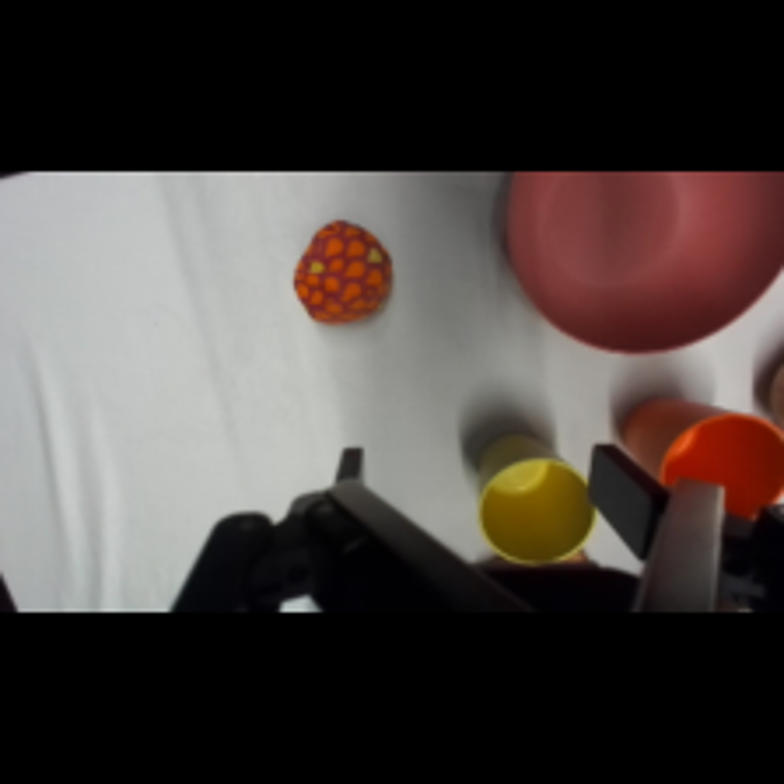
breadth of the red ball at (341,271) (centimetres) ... 6.5
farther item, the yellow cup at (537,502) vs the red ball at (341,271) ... yellow cup
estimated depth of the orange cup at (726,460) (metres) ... 0.313
